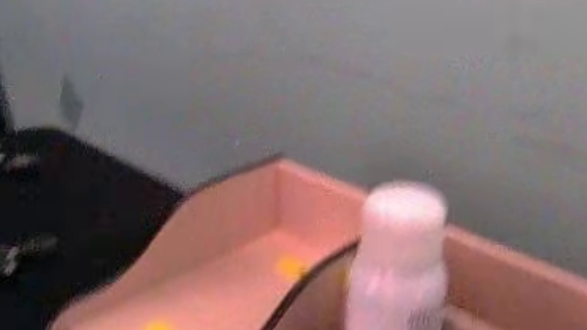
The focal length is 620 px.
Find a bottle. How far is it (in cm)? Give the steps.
Location: (398, 270)
Opposite edges: (349, 291), (444, 303)
Span in pixels = √((444 − 349)² + (303 − 291)²) = 96 px
Real span ≈ 4.2 cm
Distance from the camera = focal length × real span ÷ span in pixels = 620 × 4.2 ÷ 96 = 27.1 cm
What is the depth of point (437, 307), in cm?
27.1
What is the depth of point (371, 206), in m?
0.26
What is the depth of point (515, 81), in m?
0.39
